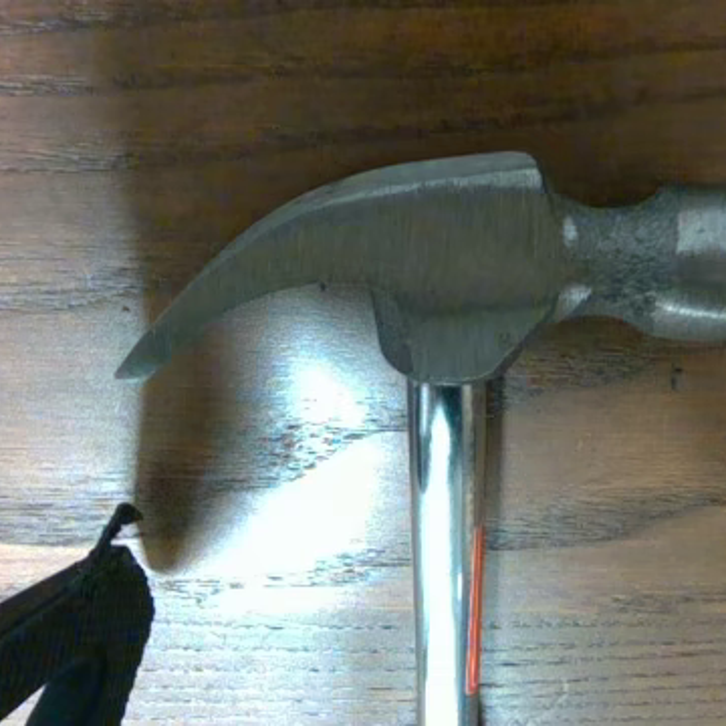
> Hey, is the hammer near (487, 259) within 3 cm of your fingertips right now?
No.
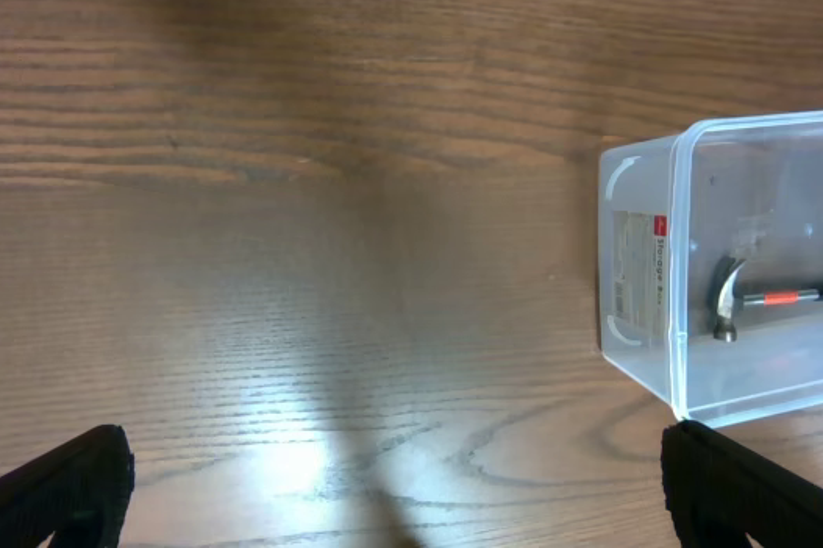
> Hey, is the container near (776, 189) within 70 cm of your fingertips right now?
Yes.
